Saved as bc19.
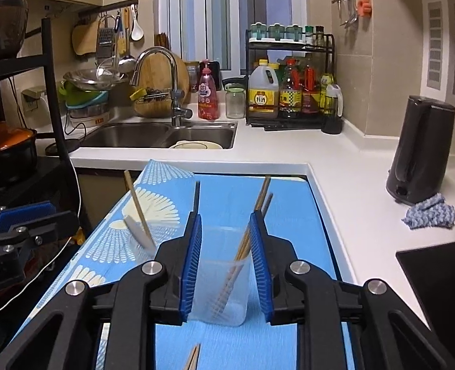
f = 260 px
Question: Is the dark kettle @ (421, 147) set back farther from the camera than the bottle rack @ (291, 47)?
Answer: Nope

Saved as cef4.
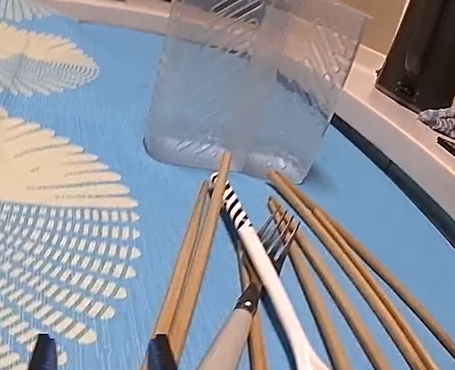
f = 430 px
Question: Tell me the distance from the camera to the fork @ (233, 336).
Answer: 174 mm

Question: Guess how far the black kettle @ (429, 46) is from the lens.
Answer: 660 mm

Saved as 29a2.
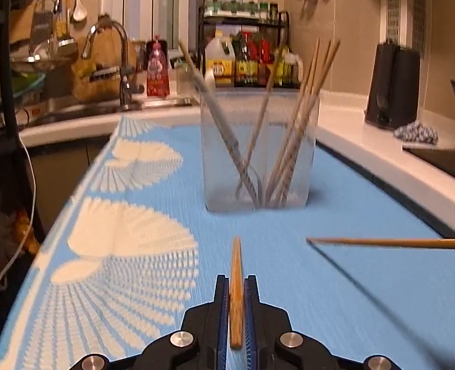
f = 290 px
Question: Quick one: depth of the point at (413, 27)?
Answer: 763 mm

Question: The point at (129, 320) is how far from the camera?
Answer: 207 mm

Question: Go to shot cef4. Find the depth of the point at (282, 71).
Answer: 316 mm

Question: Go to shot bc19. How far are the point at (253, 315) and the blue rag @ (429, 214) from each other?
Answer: 418 mm

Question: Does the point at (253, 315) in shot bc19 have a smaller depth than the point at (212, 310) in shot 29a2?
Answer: Nope

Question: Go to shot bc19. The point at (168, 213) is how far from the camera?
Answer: 600 mm

